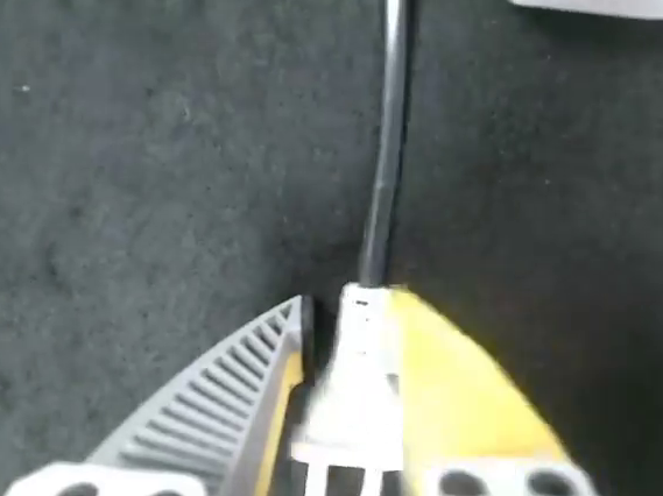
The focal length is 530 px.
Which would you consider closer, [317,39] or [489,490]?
[489,490]

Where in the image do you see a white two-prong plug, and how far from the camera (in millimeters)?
(350, 406), 111 millimeters

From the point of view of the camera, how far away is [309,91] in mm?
116

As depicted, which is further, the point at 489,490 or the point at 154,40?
the point at 154,40

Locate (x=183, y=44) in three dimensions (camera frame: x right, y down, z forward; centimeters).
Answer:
(-3.2, -4.4, 11.4)

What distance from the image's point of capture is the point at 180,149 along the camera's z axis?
0.12 meters

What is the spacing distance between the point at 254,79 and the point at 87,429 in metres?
0.09

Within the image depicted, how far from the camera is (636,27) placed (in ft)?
0.38

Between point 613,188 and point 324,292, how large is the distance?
0.07 meters

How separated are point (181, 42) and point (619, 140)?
0.327ft

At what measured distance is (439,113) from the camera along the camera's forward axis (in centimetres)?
11.7

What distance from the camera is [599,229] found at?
12.2 cm

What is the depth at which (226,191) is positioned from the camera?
0.393 feet

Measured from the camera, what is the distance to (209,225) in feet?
0.40

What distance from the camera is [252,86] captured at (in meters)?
0.12

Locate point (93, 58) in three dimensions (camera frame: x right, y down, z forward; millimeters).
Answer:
(-52, -41, 115)
